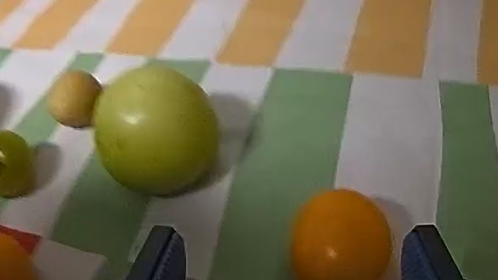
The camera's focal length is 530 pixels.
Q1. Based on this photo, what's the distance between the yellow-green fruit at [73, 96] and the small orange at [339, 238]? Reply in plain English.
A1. The distance is about 143 mm.

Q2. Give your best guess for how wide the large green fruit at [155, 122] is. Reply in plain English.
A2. About 47 mm, judging by the image.

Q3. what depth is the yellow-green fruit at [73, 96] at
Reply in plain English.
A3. 227 mm from the camera.

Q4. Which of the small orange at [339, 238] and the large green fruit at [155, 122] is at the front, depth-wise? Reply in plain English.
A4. The small orange, by the look of it.

